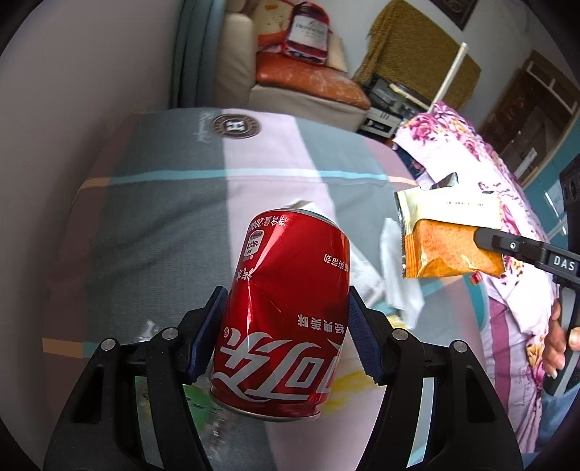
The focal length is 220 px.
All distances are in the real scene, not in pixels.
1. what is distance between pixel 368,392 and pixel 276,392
7 inches
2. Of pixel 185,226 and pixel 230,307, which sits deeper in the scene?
pixel 185,226
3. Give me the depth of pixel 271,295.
3 inches
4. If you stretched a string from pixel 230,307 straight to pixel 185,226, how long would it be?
6 inches
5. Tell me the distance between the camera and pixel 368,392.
7 inches
